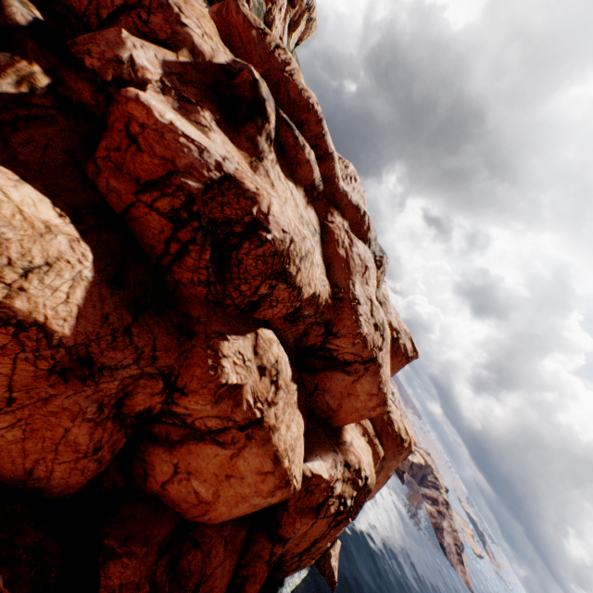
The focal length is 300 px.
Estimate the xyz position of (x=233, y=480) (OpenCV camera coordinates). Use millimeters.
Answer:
(-4723, 13889, 22391)

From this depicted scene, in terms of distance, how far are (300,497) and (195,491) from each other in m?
10.8

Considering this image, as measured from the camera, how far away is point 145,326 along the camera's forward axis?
17.8m

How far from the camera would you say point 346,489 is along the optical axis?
3148cm

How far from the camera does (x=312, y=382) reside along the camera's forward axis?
33562 millimetres

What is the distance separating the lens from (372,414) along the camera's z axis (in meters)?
35.5

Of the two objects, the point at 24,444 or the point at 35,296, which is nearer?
the point at 35,296

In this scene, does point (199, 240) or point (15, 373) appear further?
point (199, 240)

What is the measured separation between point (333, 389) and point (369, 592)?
44.7 metres

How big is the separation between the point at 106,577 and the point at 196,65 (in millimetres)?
36882

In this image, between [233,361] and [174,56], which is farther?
[174,56]

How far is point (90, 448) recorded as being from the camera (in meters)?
17.8

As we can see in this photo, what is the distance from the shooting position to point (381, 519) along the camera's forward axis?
74375 mm

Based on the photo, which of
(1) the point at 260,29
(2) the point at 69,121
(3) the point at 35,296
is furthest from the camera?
(1) the point at 260,29

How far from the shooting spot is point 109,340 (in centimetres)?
1623

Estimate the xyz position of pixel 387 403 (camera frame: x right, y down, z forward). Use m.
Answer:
(10.86, 12.73, 35.28)

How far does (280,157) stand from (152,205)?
1386 cm

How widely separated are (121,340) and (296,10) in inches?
4002

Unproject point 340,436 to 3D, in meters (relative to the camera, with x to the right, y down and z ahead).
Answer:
(5.24, 16.72, 35.31)

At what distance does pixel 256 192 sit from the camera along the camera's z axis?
20312mm

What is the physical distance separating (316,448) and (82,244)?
27377 mm

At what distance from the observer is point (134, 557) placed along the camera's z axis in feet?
64.2

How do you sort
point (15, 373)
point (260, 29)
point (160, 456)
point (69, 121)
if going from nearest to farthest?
point (15, 373) < point (69, 121) < point (160, 456) < point (260, 29)
